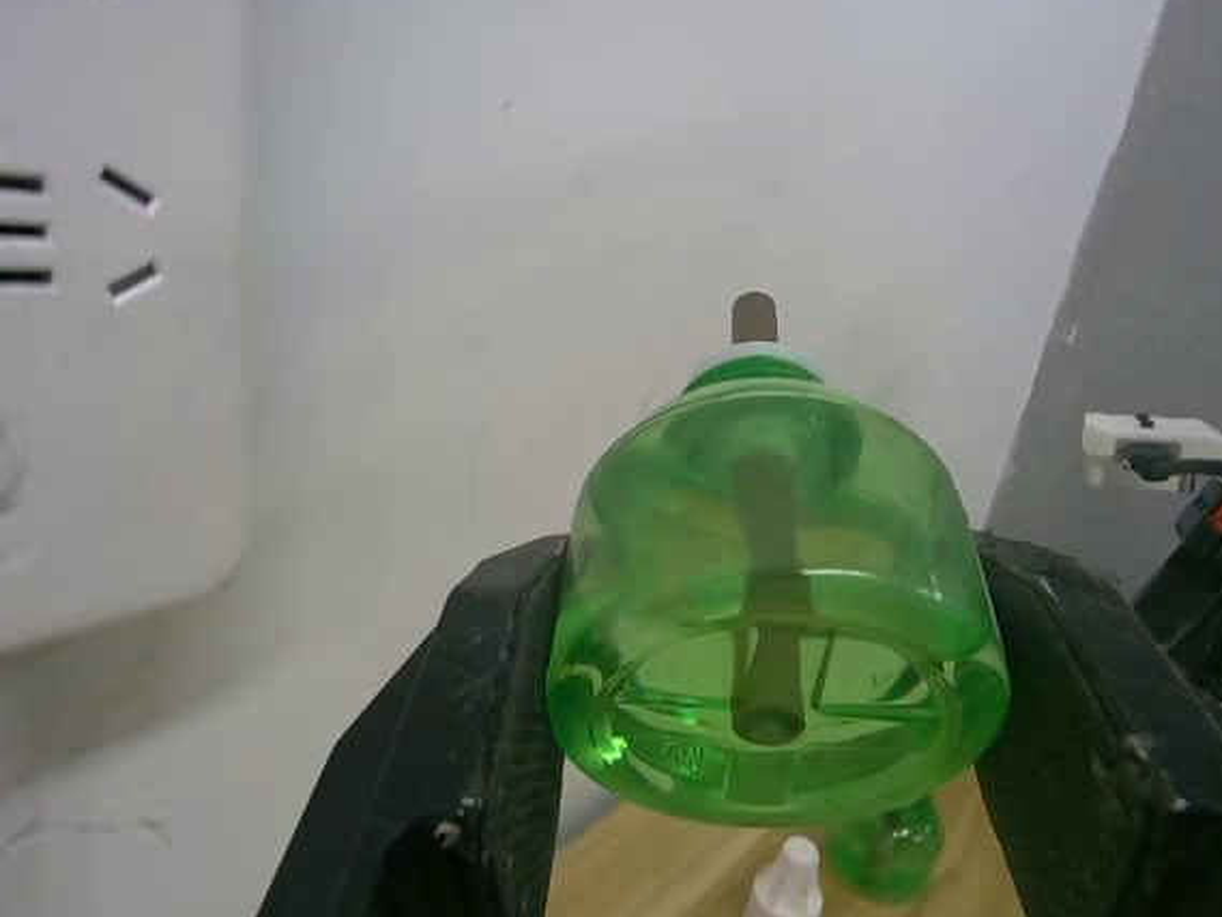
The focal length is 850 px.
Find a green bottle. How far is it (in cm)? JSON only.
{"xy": [780, 649], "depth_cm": 7.4}
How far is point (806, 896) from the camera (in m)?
0.330
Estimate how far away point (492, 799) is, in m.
0.060
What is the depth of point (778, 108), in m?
0.305
